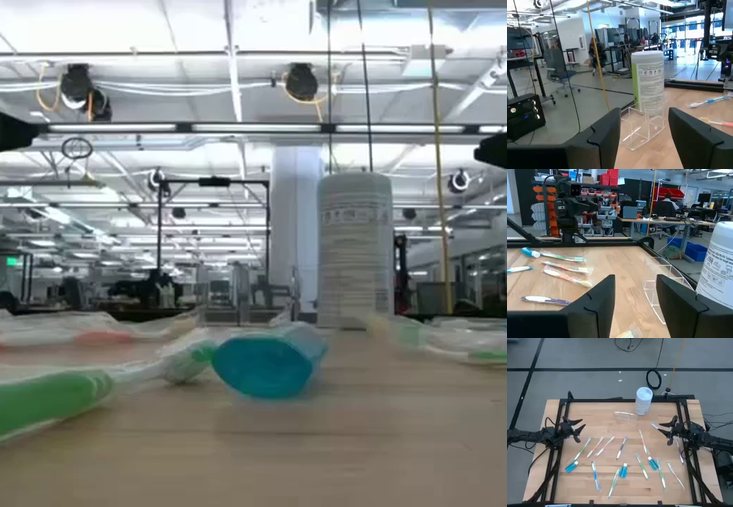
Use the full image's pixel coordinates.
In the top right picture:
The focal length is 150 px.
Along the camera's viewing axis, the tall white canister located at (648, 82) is 49 cm out.
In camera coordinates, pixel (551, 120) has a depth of 246 cm.
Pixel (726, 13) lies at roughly 113 cm from the camera.
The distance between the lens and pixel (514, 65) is 263 cm.
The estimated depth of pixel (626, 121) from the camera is 49 cm.
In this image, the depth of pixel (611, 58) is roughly 503 cm.
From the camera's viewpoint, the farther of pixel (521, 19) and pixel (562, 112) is pixel (521, 19).
